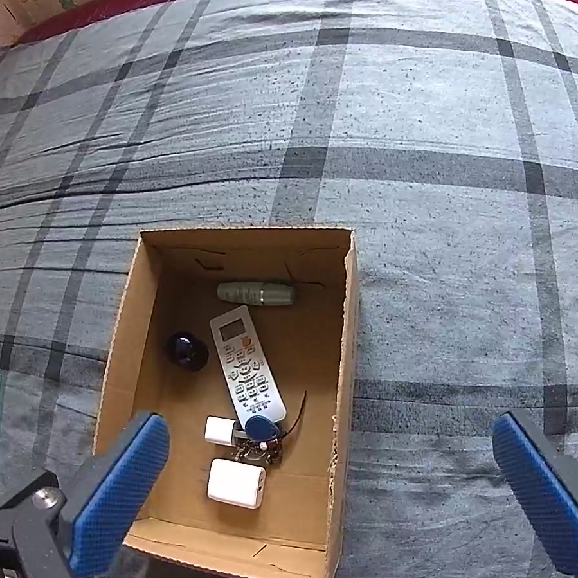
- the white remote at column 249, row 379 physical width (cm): 5
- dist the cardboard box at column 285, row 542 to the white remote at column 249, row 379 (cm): 17
